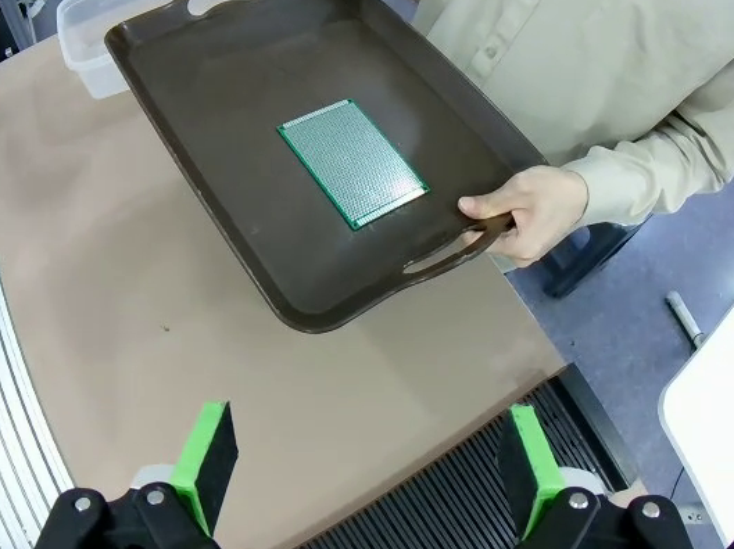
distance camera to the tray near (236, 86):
46.8 centimeters
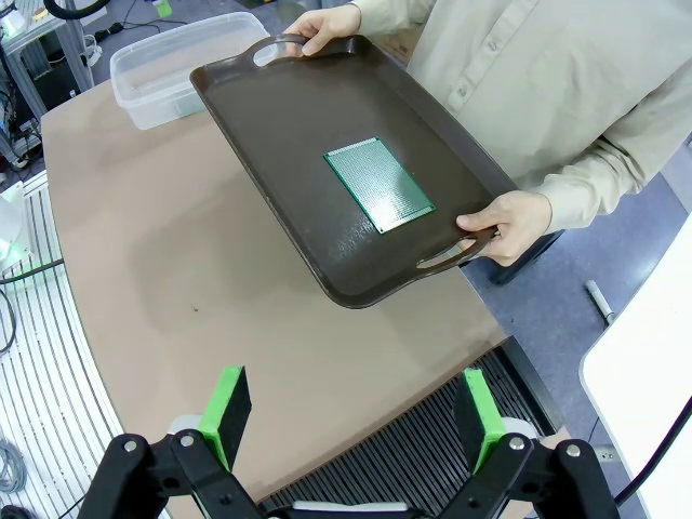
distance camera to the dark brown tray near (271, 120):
46.3 centimeters
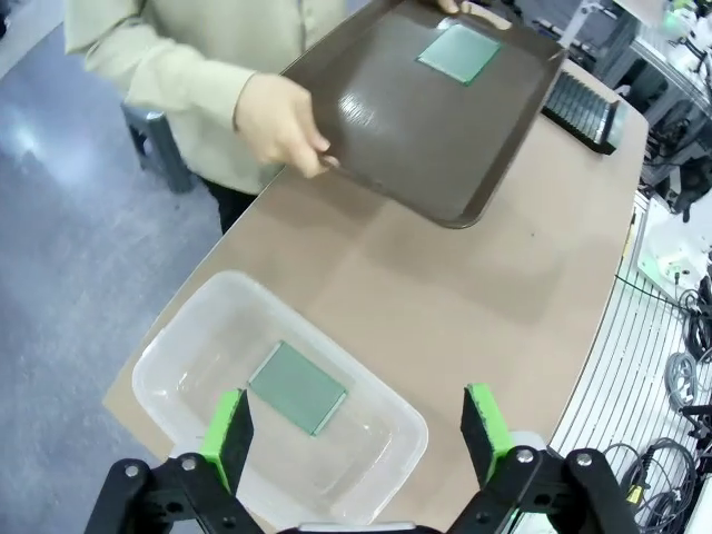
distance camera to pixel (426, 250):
61.6 centimeters
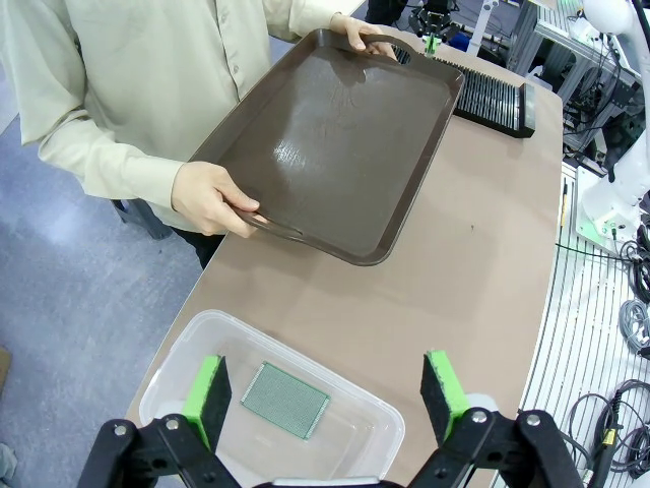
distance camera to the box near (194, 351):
50.3 centimeters
